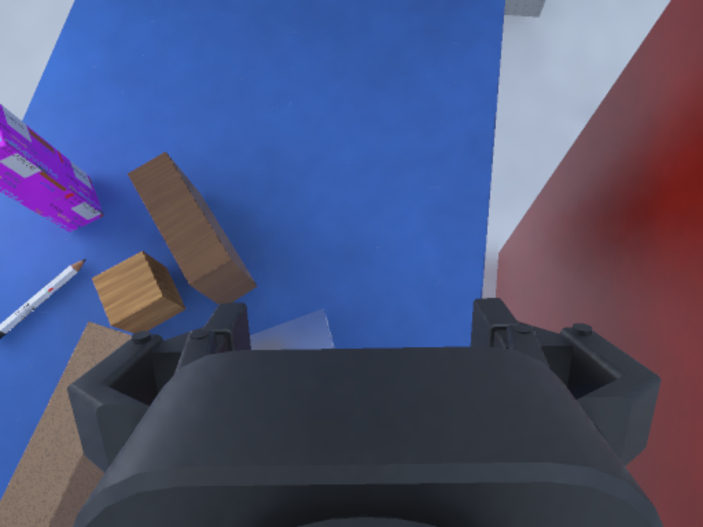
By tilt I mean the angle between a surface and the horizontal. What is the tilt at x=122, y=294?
0 deg

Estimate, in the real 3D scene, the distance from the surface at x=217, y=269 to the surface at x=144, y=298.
0.081 metres

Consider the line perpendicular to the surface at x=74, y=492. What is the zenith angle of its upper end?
90 deg

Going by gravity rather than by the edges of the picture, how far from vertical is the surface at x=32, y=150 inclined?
0 deg

